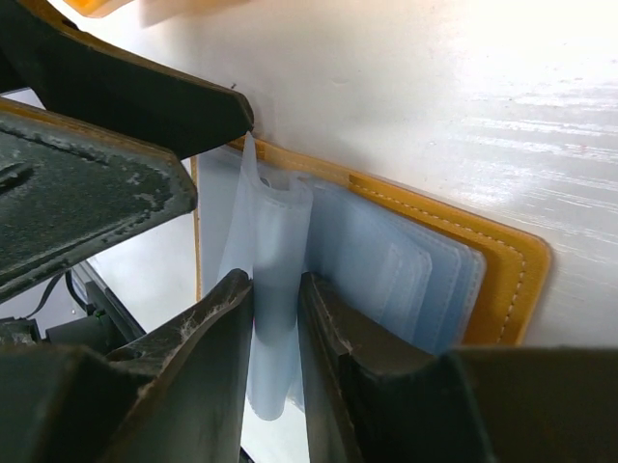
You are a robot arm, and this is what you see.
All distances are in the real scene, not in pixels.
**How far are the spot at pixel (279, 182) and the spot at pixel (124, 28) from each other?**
19.6 centimeters

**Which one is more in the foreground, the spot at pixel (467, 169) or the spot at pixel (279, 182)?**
The spot at pixel (467, 169)

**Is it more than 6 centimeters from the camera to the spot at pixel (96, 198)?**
Yes

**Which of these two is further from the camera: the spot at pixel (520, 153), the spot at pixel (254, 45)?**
The spot at pixel (254, 45)

